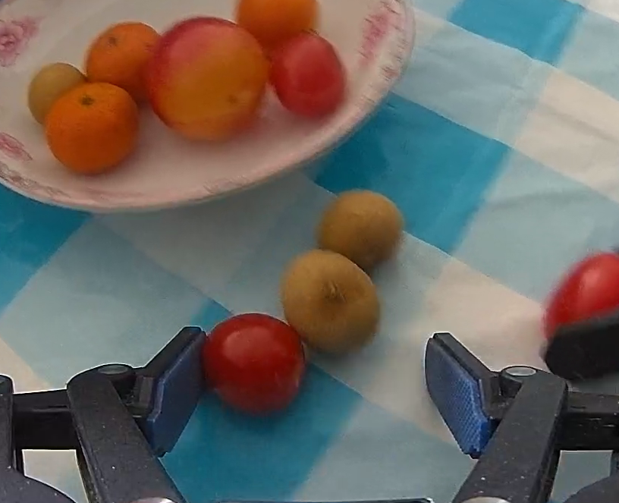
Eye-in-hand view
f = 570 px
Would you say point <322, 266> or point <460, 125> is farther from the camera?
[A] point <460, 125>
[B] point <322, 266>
A
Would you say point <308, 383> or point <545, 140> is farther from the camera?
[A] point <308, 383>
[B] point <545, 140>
B
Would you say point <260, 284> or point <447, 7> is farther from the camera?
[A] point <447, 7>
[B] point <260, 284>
A
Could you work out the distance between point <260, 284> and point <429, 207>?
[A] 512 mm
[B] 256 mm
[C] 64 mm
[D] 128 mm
C
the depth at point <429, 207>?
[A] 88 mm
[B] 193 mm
B
